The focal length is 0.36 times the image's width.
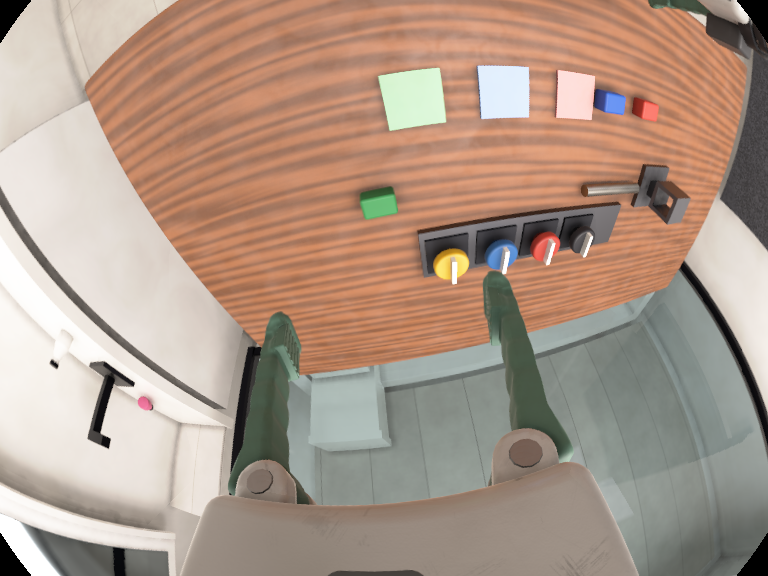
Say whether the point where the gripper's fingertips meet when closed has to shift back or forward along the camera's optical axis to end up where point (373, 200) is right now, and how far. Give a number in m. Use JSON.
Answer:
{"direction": "forward", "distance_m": 0.142}

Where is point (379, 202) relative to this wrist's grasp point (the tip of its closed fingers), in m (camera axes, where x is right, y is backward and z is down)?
(-0.008, -0.145, -0.120)

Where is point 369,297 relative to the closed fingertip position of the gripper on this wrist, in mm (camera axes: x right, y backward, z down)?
(-28, -311, 0)

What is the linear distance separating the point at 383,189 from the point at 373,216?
36 millimetres

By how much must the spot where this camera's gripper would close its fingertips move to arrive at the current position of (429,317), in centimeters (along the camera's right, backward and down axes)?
(9.0, -37.3, 4.3)

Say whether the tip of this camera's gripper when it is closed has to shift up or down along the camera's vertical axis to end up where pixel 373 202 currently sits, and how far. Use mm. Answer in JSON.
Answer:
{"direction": "up", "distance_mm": 120}

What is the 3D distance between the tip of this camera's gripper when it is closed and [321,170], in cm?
22.1

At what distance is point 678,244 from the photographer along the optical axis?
1.468 ft

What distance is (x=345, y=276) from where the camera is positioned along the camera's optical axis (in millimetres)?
443

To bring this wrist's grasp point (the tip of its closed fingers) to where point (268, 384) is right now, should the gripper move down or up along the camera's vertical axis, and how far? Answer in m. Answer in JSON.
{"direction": "down", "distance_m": 0.027}

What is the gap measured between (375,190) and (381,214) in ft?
0.104

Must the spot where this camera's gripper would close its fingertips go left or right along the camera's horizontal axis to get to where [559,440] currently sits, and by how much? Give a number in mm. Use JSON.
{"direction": "right", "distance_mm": 47}

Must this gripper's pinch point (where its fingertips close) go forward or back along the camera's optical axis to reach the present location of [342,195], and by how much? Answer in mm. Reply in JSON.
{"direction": "forward", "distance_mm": 160}

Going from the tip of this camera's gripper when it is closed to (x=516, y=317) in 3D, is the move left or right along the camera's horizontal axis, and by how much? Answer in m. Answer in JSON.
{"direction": "right", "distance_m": 0.061}

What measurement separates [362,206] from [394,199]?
0.130 ft

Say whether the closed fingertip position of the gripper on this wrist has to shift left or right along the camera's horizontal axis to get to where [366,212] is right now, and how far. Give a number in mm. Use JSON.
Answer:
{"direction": "left", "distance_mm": 24}

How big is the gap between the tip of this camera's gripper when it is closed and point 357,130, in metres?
0.221

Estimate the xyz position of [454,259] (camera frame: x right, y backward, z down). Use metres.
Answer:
(0.097, -0.367, -0.039)

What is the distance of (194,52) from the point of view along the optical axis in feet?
0.547

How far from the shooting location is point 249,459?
0.073 metres
